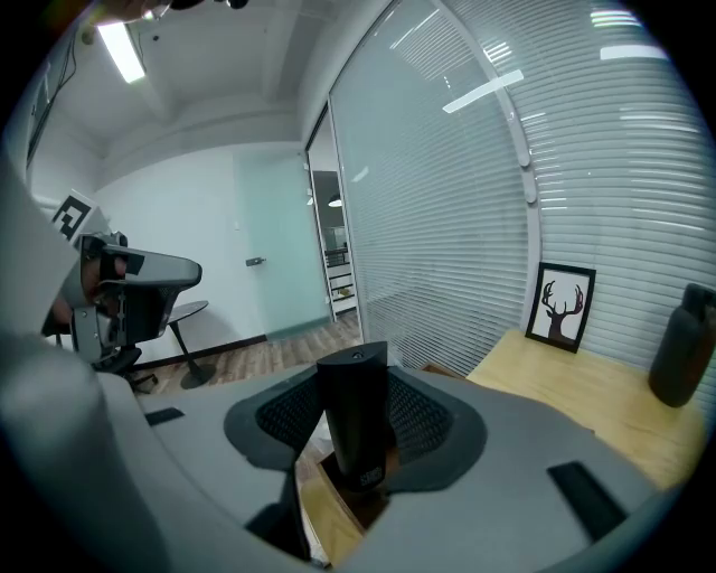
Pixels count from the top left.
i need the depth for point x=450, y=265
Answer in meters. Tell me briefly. Around 0.61 m.
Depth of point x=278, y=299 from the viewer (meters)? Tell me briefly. I'd say 2.02 m.
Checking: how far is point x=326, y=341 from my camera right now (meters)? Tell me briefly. Approximately 1.94 m.
